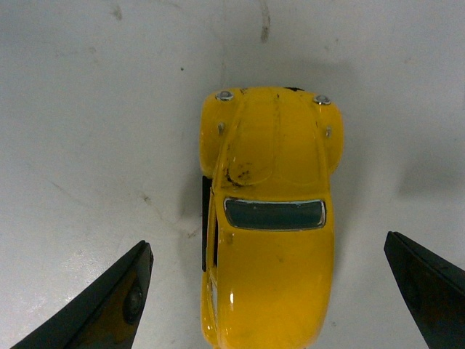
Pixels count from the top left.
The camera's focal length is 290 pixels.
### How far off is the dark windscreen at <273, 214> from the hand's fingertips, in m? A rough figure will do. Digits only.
0.02

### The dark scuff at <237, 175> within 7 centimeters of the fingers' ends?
yes

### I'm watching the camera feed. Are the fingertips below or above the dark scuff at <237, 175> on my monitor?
below

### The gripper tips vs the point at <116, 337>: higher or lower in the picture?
higher

